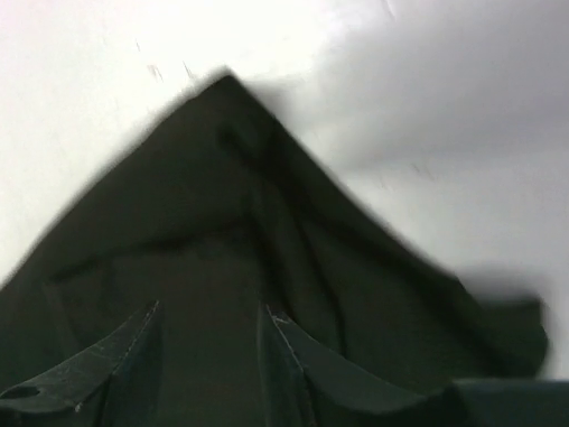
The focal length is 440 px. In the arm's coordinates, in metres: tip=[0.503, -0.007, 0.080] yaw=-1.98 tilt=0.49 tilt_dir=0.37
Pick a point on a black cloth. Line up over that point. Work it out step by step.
Black cloth: pixel (217, 219)
Where the gripper would land: (264, 228)
Gap right in the image ≈ -0.023 m
Gap up in the image ≈ 0.001 m
Image right, in the arm's axes = (cos(yaw), sin(yaw)) = (cos(-1.98), sin(-1.98)) = (-0.398, -0.917)
Image up, in the arm's axes = (-sin(yaw), cos(yaw)) = (0.917, -0.398)
Move = gap right * image right + gap up * image up = -0.023 * (-0.398, -0.917) + 0.001 * (0.917, -0.398) = (0.010, 0.021) m
Target = tip + move = (0.503, -0.007) + (0.010, 0.021) = (0.513, 0.014) m
Length of the move = sqrt(0.010^2 + 0.021^2) = 0.023 m
Lined up to begin with (within 0.02 m)? 0.023 >= 0.02, so no
